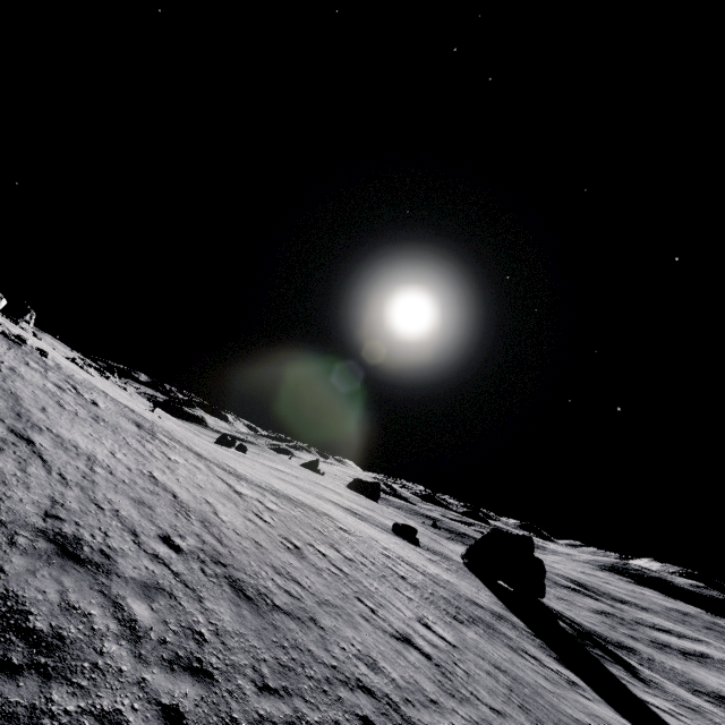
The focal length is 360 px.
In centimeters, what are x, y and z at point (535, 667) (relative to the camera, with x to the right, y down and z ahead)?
(857, 1515, 1798)

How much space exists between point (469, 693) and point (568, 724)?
18.9ft

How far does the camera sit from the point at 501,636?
2008 cm

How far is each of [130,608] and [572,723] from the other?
16481mm

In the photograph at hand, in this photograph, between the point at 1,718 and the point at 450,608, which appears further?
the point at 450,608

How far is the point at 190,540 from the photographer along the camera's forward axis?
10523 millimetres

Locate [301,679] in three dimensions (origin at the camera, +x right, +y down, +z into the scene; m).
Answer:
(-1.25, 6.55, 7.50)

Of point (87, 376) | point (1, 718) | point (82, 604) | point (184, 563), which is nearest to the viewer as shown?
point (1, 718)

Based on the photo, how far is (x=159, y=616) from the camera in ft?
22.9

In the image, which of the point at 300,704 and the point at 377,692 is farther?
the point at 377,692

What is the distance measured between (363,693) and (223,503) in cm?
950

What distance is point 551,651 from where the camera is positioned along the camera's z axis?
23016 mm

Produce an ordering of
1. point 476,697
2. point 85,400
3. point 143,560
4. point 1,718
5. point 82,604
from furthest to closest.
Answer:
point 85,400 → point 476,697 → point 143,560 → point 82,604 → point 1,718

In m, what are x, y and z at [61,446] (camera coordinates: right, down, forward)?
(-9.77, 2.74, 11.78)

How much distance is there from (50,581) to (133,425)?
49.5ft

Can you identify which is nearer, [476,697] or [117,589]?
[117,589]

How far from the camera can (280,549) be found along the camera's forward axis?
544 inches

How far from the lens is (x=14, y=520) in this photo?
7.36 m

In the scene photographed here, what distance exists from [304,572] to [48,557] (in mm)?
8122

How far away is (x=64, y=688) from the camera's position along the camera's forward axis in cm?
482

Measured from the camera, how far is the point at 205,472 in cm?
1858

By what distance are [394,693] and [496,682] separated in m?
6.80

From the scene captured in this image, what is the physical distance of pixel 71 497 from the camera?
9.27 m
